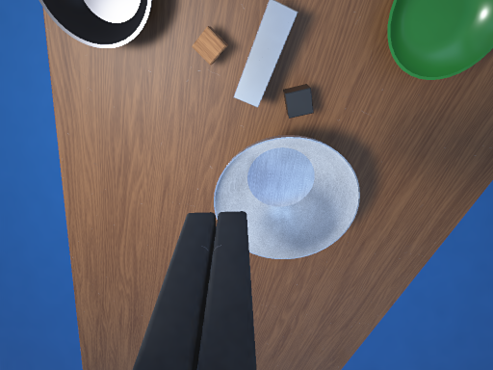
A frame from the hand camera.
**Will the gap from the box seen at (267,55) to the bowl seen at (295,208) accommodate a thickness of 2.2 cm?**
Yep.

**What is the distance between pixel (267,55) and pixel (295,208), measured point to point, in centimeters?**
22.7 cm.

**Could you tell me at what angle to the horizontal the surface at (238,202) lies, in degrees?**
55 deg.

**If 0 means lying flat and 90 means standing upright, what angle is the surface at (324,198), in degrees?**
54 deg.

